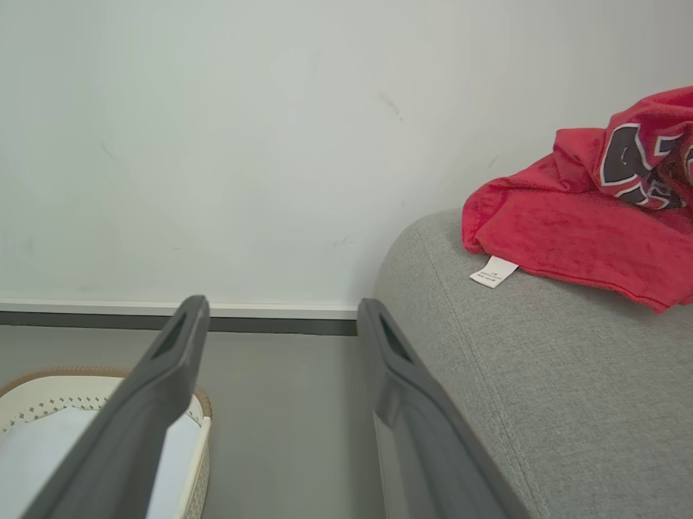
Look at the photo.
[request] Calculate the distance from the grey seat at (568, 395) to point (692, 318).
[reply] 116 mm.
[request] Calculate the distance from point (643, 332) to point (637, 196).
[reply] 99 mm.
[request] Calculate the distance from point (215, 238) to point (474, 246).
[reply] 436 mm.
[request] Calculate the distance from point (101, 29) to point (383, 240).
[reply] 511 mm.
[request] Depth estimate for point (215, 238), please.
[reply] 641 mm.
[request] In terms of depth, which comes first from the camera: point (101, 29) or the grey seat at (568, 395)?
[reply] The grey seat at (568, 395).
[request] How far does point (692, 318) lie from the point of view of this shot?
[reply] 283 mm.
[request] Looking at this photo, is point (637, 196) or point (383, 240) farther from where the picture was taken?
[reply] Point (383, 240).
